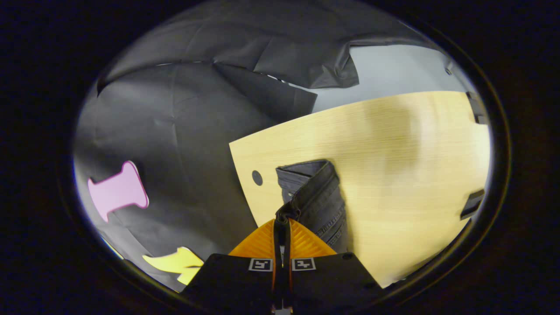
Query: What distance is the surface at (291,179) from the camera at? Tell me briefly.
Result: Maybe 334 mm.
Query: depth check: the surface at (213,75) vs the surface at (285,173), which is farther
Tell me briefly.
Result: That would be the surface at (213,75).
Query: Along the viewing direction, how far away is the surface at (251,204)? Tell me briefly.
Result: Around 555 mm.
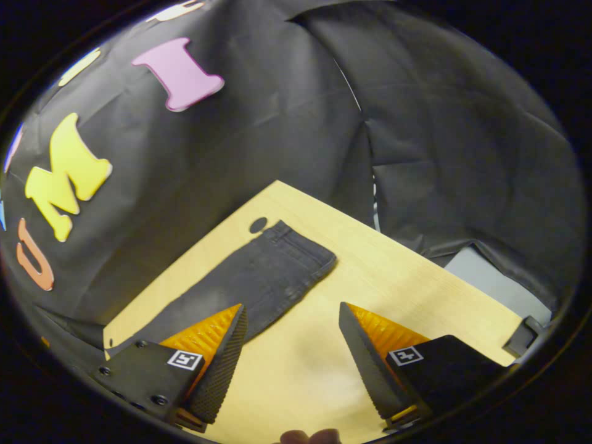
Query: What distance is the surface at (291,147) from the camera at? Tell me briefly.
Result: Maybe 564 mm.
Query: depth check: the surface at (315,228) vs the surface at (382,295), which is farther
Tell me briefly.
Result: That would be the surface at (315,228).
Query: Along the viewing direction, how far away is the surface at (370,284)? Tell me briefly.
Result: Around 234 mm.
